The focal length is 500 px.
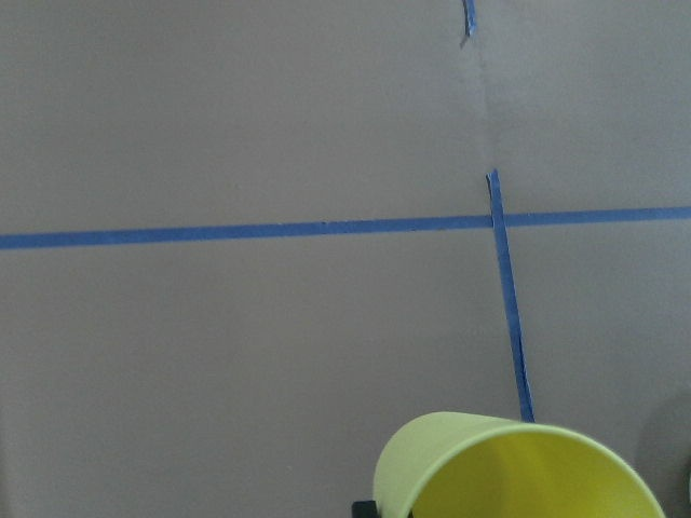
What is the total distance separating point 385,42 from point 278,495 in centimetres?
34.5

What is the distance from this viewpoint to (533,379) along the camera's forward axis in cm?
36.9

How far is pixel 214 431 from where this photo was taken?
32.9 centimetres

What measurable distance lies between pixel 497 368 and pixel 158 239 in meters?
0.258

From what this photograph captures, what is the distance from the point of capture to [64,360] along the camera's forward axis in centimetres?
32.2

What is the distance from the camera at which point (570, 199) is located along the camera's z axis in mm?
401

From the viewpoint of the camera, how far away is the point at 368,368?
352 mm

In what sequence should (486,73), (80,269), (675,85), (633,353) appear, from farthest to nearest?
(675,85) → (486,73) → (633,353) → (80,269)

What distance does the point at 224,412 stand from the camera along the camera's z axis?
332 mm

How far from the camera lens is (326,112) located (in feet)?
1.255

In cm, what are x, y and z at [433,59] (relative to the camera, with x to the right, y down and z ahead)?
(7.1, -16.3, 40.5)

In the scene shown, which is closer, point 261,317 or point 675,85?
point 261,317

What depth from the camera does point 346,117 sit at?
0.384m

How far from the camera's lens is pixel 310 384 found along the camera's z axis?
34.4 cm

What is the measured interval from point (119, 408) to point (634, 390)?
0.368m

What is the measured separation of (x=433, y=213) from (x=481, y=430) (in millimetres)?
219

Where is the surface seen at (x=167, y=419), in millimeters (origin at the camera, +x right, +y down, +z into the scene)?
(-115, 102, 326)

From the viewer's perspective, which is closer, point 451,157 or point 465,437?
point 465,437

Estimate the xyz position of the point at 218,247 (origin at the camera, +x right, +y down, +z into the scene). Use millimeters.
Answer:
(-89, -10, 351)

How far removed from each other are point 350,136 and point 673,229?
275 millimetres

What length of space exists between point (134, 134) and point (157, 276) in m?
0.104

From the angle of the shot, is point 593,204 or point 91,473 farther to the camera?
point 593,204

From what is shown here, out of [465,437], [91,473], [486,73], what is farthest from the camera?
[486,73]
